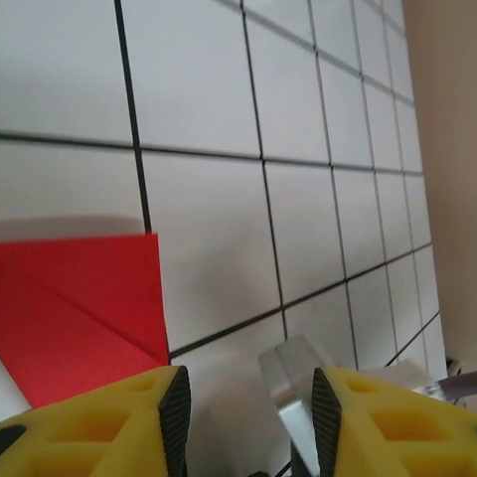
the paper at (60,309) left-right offset from the jaws: left 72mm
the paper at (60,309) along-axis distance ahead of gripper: 53mm
